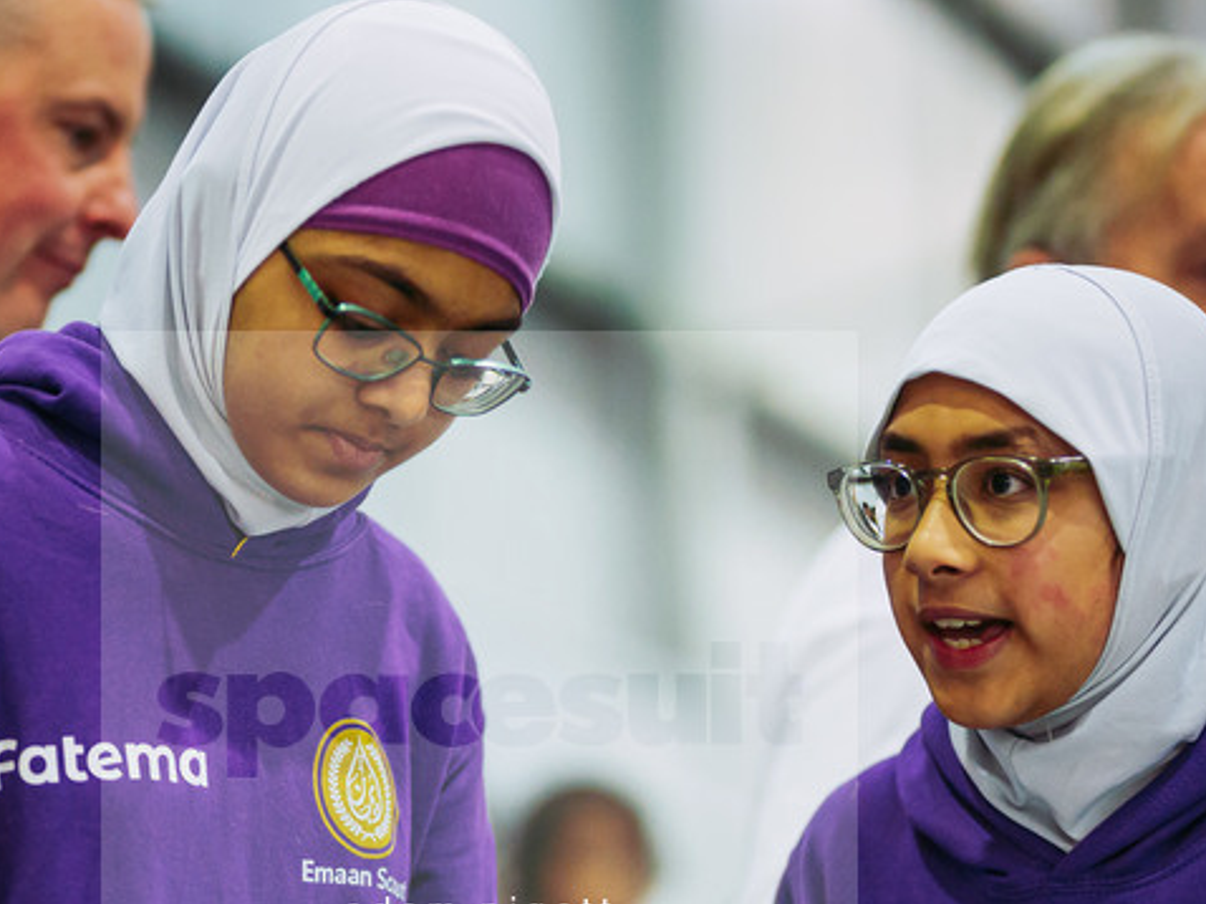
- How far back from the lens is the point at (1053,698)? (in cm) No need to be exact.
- about 200 centimeters
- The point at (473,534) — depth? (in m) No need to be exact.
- about 2.19 meters
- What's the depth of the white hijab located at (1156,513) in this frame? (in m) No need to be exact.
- about 1.99 meters
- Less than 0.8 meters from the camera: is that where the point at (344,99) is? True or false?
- false
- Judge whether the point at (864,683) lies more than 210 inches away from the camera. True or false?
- false
